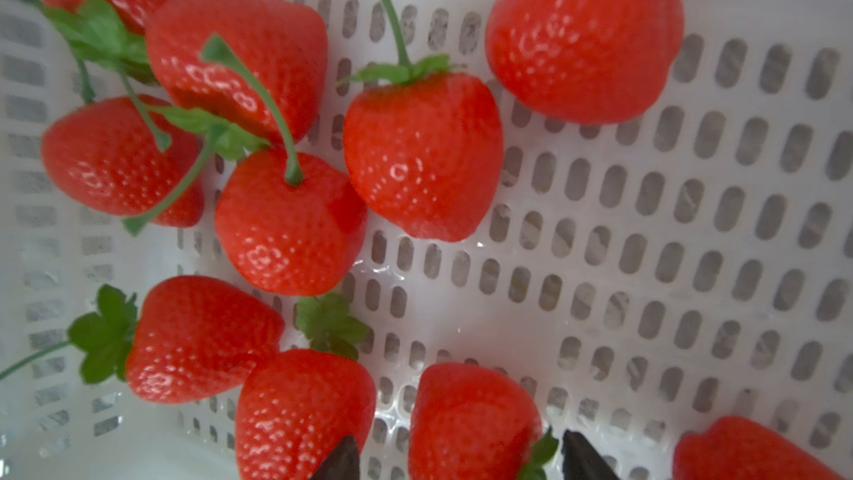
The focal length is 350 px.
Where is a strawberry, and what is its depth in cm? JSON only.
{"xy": [585, 21], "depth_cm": 6.4}
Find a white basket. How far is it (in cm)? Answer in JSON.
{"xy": [719, 256], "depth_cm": 9.3}
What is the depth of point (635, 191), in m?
0.095
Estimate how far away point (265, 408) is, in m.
0.090
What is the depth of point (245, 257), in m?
0.088
